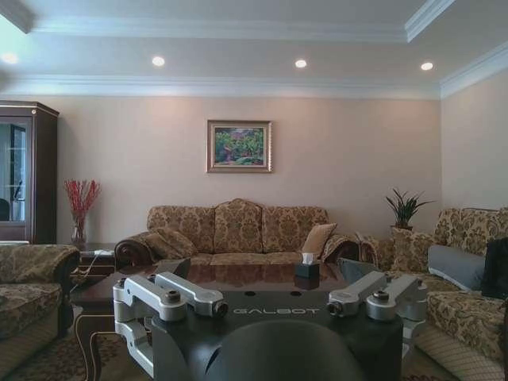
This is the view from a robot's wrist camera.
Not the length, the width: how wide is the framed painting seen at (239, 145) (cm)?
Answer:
79.7 cm.
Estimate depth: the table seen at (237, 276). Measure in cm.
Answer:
215.4 cm.
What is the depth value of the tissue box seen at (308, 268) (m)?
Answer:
2.064 m.
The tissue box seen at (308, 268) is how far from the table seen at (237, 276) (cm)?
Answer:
48.7 cm.
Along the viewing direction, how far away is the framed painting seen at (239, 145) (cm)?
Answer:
386.9 cm.
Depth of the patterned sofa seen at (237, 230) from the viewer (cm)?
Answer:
352.6 cm.
